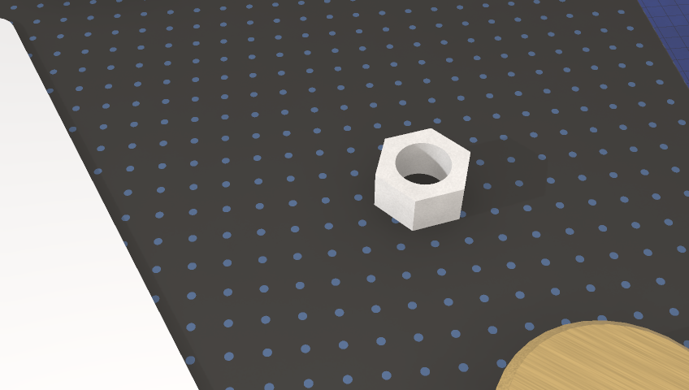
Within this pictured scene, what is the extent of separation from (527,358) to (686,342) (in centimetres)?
8.4

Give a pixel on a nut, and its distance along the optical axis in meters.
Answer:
[426, 161], 0.362 meters

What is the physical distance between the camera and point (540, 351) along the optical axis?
10.59 inches

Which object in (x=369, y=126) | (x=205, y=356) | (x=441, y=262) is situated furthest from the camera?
(x=369, y=126)

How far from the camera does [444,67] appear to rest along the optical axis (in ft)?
1.369

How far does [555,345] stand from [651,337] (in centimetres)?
3.4

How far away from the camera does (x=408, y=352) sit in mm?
308

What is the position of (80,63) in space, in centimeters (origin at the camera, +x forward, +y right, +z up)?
(42.1, -14.0, 7.0)

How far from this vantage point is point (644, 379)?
262mm

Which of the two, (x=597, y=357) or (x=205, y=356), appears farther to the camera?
(x=205, y=356)

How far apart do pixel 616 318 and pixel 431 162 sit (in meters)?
0.104

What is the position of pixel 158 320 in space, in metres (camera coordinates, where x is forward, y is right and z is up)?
(0.315, -0.074, -0.050)

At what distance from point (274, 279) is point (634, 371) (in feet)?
0.475

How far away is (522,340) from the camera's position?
31.2cm

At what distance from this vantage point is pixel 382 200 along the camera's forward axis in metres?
0.349

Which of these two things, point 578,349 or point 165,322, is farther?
point 165,322

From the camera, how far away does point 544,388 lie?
0.260 metres

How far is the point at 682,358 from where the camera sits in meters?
0.267
